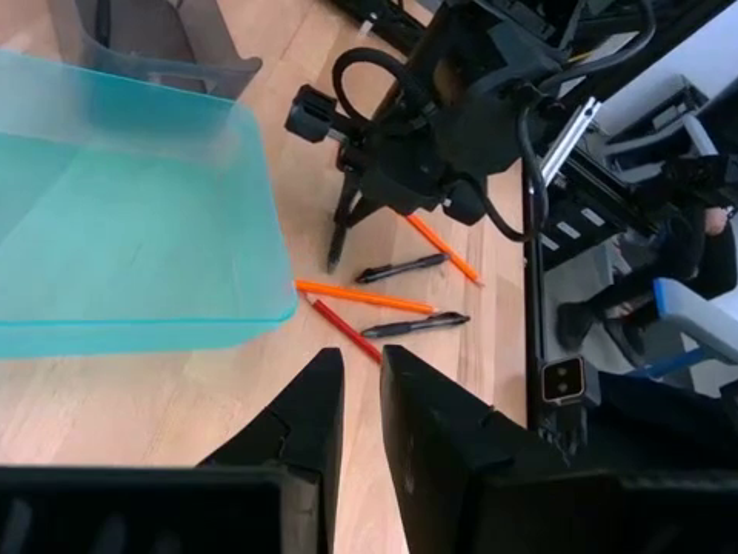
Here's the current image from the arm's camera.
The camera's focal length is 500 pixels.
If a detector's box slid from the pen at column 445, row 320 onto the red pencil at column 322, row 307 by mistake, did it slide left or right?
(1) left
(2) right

(1) left

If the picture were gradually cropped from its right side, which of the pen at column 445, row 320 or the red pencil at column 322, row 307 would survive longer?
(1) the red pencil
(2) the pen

(1) the red pencil

